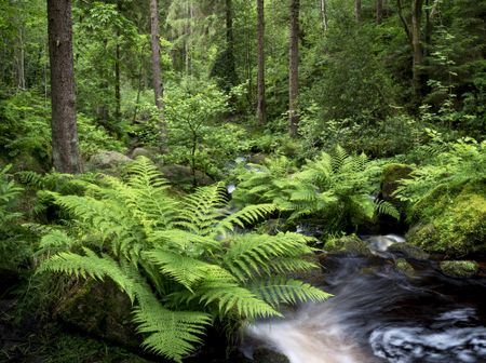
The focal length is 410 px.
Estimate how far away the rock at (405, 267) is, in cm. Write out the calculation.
Endpoints: (396, 259), (413, 276)
Actual span ≈ 36.1 cm
Apparent span = √((413 - 396)² + (276 - 259)²) = 24 px
Distance = focal length · actual span / apparent span = 410 · 36.1 / 24 = 616.7 cm
